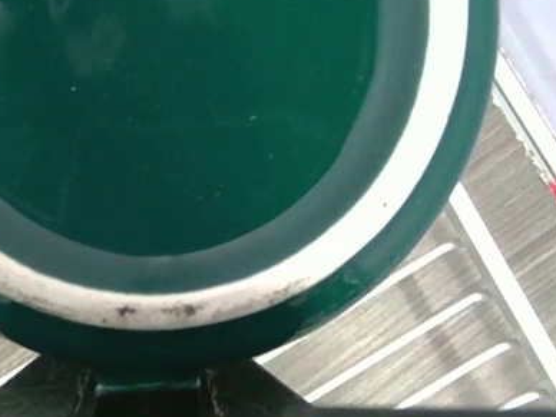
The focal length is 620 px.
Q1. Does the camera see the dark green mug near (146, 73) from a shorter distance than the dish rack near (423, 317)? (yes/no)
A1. yes

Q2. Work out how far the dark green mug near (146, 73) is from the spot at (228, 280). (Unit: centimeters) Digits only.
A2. 3.6

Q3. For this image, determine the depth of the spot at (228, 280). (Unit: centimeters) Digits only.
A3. 8.9

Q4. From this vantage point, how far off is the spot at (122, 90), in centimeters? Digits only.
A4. 9.8

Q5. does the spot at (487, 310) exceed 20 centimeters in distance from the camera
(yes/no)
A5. yes

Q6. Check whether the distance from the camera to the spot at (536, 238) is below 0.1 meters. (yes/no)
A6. no

